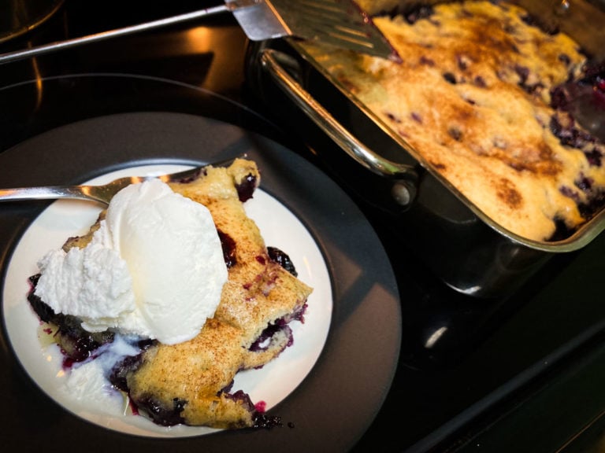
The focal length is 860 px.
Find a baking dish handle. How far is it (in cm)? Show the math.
Pixel: (342, 132)
Edge pixels: (260, 58), (414, 197)
Size in pixels = √((414 - 260)² + (197 - 58)²) = 207 px
Real size ≈ 13.0 cm
Depth = focal length · real size / size in pixels = 860 · 13.0 / 207 = 54.0 cm
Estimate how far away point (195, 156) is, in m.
0.580
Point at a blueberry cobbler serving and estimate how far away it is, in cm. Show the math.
Pixel: (183, 270)
Edge pixels: (89, 232), (278, 418)
Size in pixels = √((278 - 89)² + (418 - 232)²) = 265 px
Real size ≈ 14.7 cm
Depth = focal length · real size / size in pixels = 860 · 14.7 / 265 = 47.7 cm
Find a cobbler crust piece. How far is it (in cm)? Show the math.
Pixel: (225, 333)
Edge pixels: (159, 423), (256, 166)
Size in pixels = √((256 - 159)² + (423 - 166)²) = 275 px
Real size ≈ 15.8 cm
Depth = focal length · real size / size in pixels = 860 · 15.8 / 275 = 49.4 cm
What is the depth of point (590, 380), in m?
0.581
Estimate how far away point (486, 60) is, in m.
0.710
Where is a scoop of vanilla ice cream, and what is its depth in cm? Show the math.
Pixel: (141, 267)
Edge pixels: (42, 299), (220, 244)
Size in pixels = √((220 - 42)² + (299 - 244)²) = 186 px
Real size ≈ 10.1 cm
Depth = focal length · real size / size in pixels = 860 · 10.1 / 186 = 46.7 cm
